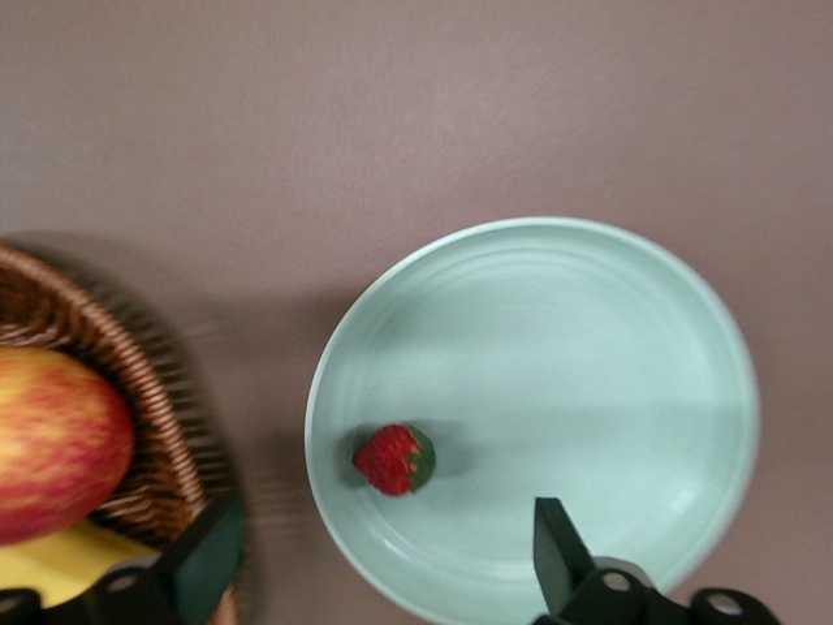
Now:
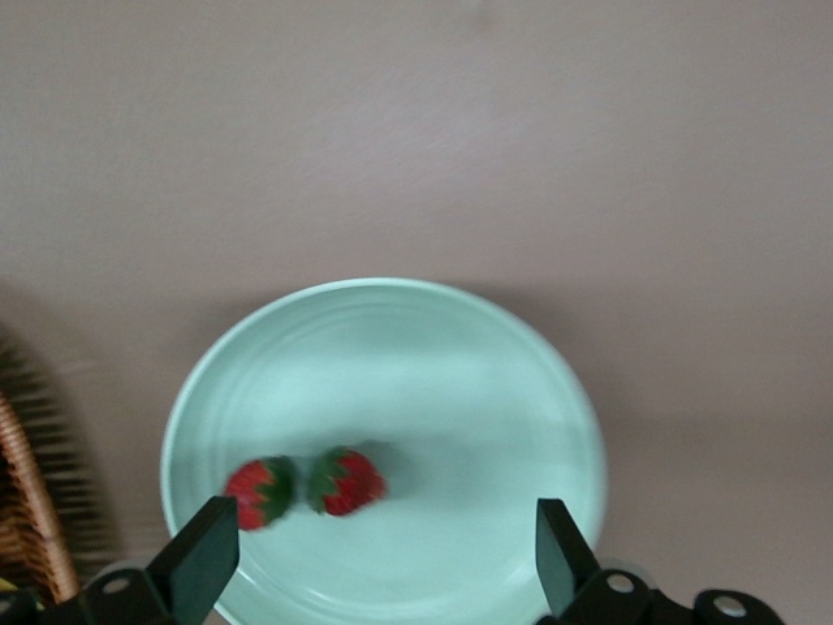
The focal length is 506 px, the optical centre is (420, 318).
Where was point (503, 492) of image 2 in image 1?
[647, 447]
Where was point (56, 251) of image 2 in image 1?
[180, 208]
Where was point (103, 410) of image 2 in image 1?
[229, 374]
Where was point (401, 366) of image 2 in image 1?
[544, 316]
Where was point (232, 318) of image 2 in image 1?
[363, 272]
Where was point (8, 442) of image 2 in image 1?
[153, 403]
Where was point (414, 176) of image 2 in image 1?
[559, 112]
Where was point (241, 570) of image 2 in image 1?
[377, 535]
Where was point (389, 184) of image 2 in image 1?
[532, 122]
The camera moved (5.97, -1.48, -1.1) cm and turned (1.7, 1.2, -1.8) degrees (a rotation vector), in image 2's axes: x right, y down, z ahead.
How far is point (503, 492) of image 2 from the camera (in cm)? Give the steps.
In image 1: (647, 447)
Lens distortion: small
Without the rotation = (647, 447) rotated by (-1.7, -1.2, 1.8) degrees = (632, 469)
Disparity in x = 632 - 503 = 129 px
Pixels from centre = 632 - 420 = 212 px
Depth = (focal length × move right - pixels from centre × move ahead) / disparity = (506 × 5.97 - 212 × (-1.1)) / 129 = (3020.82 - (-233.2)) / 129 = 3254.02 / 129 = 25.2 cm
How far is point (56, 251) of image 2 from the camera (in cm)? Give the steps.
In image 1: (180, 208)
Lens distortion: small
Without the rotation = (180, 208) rotated by (-1.7, -1.2, 1.8) degrees = (172, 215)
Disparity in x = 172 - 56 = 116 px
Pixels from centre = 172 - 420 = -248 px
Depth = (focal length × move right - pixels from centre × move ahead) / disparity = (506 × 5.97 - (-248) × (-1.1)) / 116 = (3020.82 - 272.8) / 116 = 2748.02 / 116 = 23.7 cm
